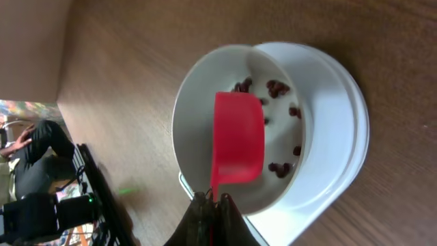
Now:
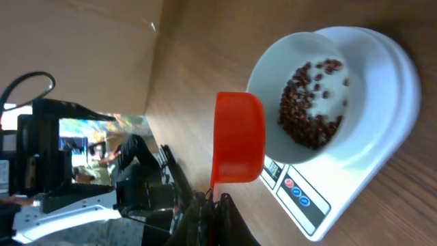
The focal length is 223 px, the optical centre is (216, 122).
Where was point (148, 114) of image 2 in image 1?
[61, 103]
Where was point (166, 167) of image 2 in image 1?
[83, 173]
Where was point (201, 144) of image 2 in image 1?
[125, 150]
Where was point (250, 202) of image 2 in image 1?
hidden
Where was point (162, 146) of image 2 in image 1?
[78, 146]
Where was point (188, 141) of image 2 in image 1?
[110, 144]
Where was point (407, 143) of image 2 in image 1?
[351, 184]
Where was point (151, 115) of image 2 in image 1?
[65, 105]
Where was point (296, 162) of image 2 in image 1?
hidden
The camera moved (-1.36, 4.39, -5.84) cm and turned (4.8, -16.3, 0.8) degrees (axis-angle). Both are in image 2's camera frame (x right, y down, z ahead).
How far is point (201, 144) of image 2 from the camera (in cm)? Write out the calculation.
Match in image 1: (125, 150)
Lens distortion: small
With the camera's turn undone = (125, 150) rotated by (-4.8, 16.3, -0.8) degrees = (193, 167)
Shift in y = 167 - 144 = 23 px
Pixels from centre = 167 - 122 = 45 px
Depth = (focal length × move down - pixels from centre × move ahead) / shift = (223 × 4.39 - 45 × (-5.84)) / 23 = (978.97 - (-262.8)) / 23 = 1241.77 / 23 = 54.0 cm
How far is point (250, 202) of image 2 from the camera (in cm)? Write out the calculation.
Match in image 1: hidden, so can't triangulate
Depth by eye ≈ 37.3 cm
